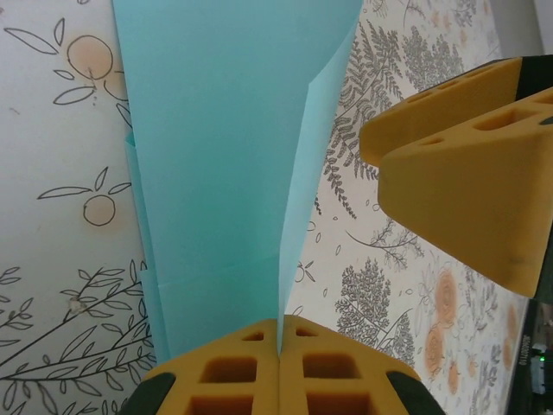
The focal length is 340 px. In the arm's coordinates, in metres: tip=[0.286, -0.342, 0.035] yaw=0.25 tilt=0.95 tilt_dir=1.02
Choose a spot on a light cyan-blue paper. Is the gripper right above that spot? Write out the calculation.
Light cyan-blue paper: pixel (235, 81)
Spot straight below the gripper: (235, 325)
Gap right in the image ≈ 0.002 m
Gap up in the image ≈ 0.086 m
Image right, in the arm's axes = (cos(yaw), sin(yaw)) = (cos(0.25), sin(0.25)) = (0.969, 0.247)
Image up, in the arm's axes = (-sin(yaw), cos(yaw)) = (-0.247, 0.969)
Move = gap right × image right + gap up × image up = 0.002 × (0.969, 0.247) + 0.086 × (-0.247, 0.969) = (-0.019, 0.084) m
Target = tip + move = (0.286, -0.342) + (-0.019, 0.084) = (0.267, -0.258) m
Distance to move = √((-0.019)² + 0.084²) = 0.086 m
Lined up (within 0.02 m)? 0.086 ≥ 0.02, so no
